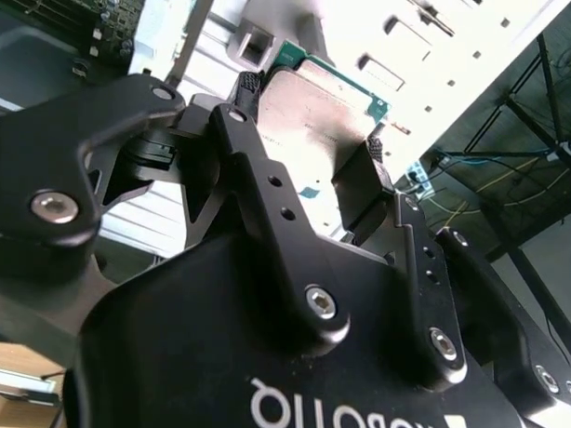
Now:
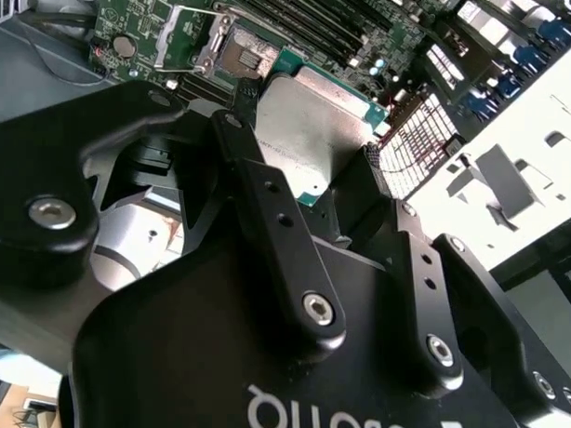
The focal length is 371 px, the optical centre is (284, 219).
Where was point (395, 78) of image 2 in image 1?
out of view
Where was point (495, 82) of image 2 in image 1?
out of view
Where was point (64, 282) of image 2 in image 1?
on the gripper
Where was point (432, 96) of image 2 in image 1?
out of view
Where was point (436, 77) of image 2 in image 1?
out of view
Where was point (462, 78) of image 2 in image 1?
out of view
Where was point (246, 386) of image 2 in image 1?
on the gripper
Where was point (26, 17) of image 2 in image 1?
out of view
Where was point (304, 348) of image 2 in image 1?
on the gripper
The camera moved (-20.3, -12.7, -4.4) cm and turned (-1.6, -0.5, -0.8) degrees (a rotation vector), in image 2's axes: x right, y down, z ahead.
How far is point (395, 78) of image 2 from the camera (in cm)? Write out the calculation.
Same point in image 1: out of view, so can't triangulate
Estimated depth ≈ 37.1 cm
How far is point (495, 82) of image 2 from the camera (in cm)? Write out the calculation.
Same point in image 1: out of view, so can't triangulate
Estimated depth ≈ 27.0 cm
